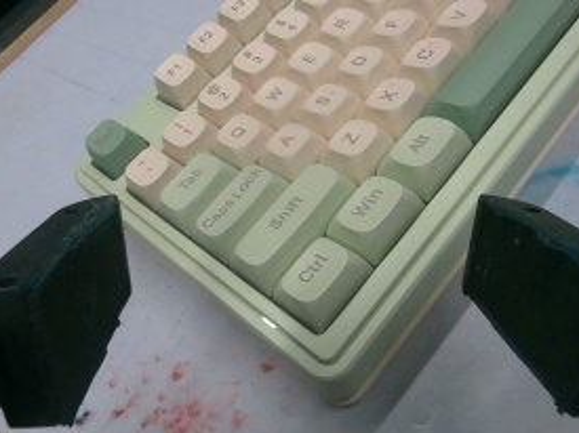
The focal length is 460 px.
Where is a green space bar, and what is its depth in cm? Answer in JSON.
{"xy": [476, 93], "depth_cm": 12.8}
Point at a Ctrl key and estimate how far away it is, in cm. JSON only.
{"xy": [318, 286], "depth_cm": 11.5}
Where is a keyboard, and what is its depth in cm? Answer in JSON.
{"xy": [327, 125], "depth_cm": 14.4}
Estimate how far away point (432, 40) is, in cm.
14.3
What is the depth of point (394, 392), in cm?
12.3
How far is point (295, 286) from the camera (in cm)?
11.7
